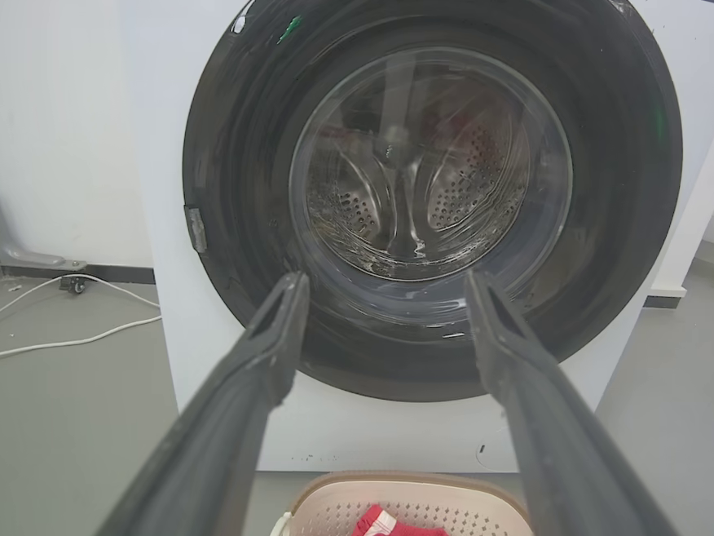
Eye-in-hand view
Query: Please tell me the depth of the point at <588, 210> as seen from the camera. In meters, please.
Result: Roughly 0.401 meters.
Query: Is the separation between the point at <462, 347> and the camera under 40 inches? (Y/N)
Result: Y
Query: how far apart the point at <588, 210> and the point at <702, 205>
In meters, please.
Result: Around 1.025 meters, point to point.
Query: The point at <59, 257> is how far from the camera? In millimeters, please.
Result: Close to 1136 millimeters.
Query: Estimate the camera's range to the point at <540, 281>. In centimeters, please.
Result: Close to 45.1 centimeters.
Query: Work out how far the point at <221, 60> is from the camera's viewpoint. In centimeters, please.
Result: Around 35.1 centimeters.
